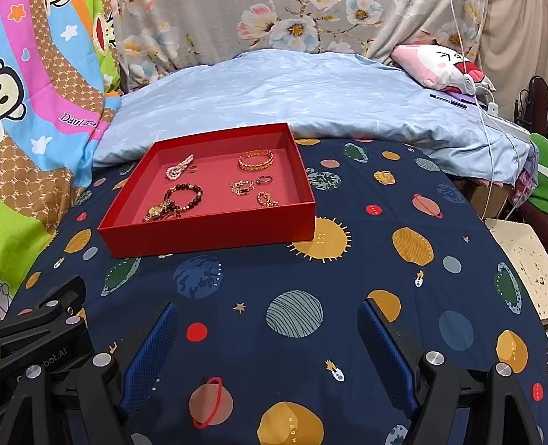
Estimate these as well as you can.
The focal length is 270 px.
does the spot at pixel 285,224 sit further than 50 centimeters away from the lens
Write 1 for yes and 0 for no.
0
Estimate the distance that separates the spot at pixel 248,129 and the spot at pixel 285,224. Give it in cm. Roughly is fine. Number only.
24
What depth does the camera see the spot at pixel 382,47 at? Give it in cm. Roughly is fine. Number only.
97
